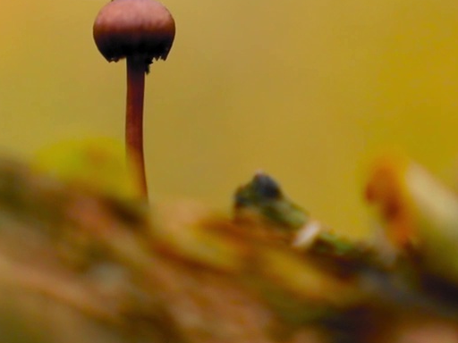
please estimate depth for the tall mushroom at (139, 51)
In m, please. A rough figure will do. 0.11 metres.
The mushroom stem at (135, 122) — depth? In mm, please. 104 millimetres.
